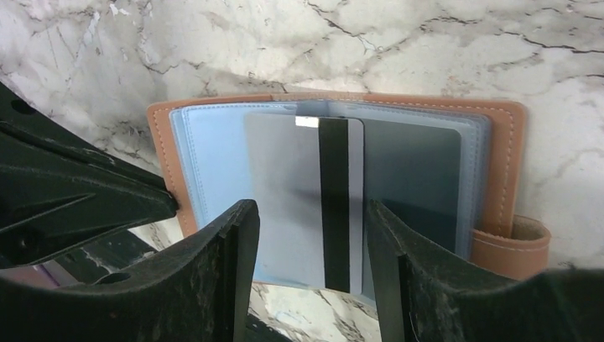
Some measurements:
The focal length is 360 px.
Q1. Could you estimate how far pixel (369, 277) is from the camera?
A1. 16.6 cm.

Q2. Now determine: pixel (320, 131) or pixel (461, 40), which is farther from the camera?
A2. Pixel (320, 131).

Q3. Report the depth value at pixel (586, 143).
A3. 10.7 cm.

